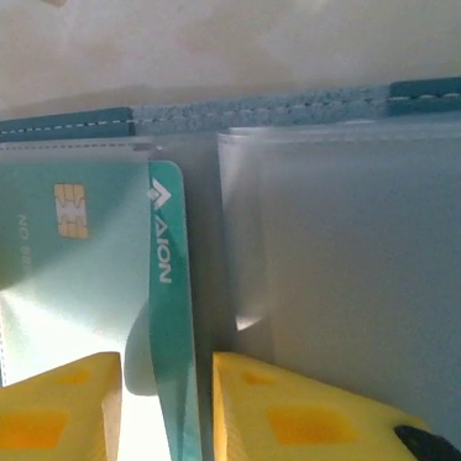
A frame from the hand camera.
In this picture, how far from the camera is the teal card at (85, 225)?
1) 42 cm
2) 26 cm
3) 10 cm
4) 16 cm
3

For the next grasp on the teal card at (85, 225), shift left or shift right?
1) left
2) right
1

